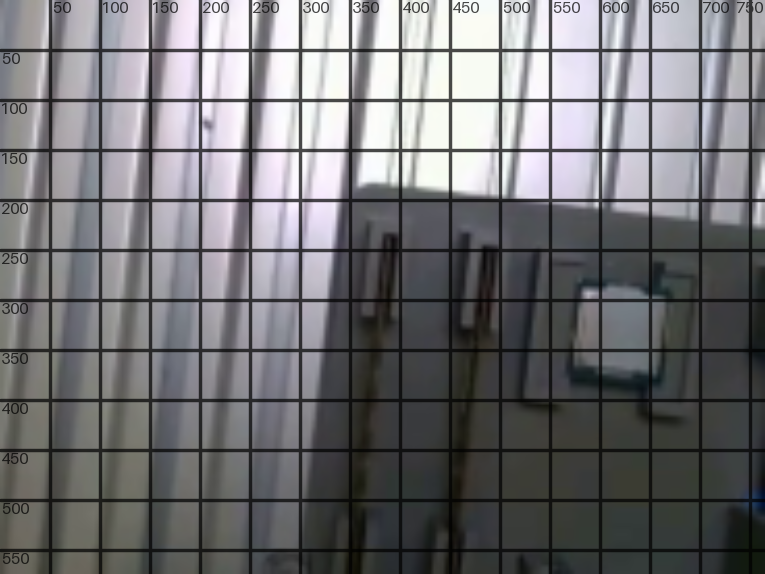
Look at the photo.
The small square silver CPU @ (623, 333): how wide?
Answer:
34 millimetres
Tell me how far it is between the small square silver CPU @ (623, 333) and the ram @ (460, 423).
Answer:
70 millimetres
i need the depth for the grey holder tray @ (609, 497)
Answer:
359 millimetres
